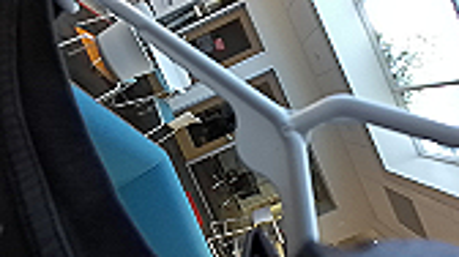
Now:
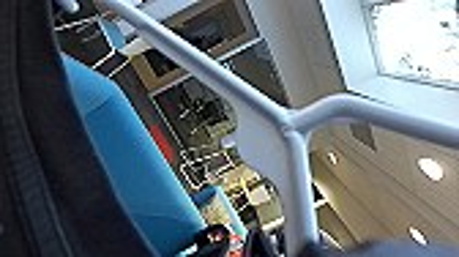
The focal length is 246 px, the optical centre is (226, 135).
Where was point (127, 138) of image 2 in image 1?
[167, 198]
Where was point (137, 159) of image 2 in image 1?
[174, 220]
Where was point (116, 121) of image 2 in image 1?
[160, 182]
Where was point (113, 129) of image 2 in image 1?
[157, 190]
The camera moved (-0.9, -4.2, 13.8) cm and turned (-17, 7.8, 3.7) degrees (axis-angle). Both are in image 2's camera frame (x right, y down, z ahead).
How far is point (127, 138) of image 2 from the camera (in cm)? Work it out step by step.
Same point in image 1: (167, 198)
Lens distortion: small
Without the rotation = (167, 198) rotated by (17, -7.8, -3.7) degrees = (135, 129)
Parallax in y = 129 - 138 = -9 px, too small to triangulate
Estimated depth ~ 121.9 cm
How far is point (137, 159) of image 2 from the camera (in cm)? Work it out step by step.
Same point in image 1: (174, 220)
Lens distortion: small
Without the rotation = (174, 220) rotated by (17, -7.8, -3.7) degrees = (145, 150)
Parallax in y = 150 - 159 = -9 px, too small to triangulate
Estimated depth ~ 124.6 cm
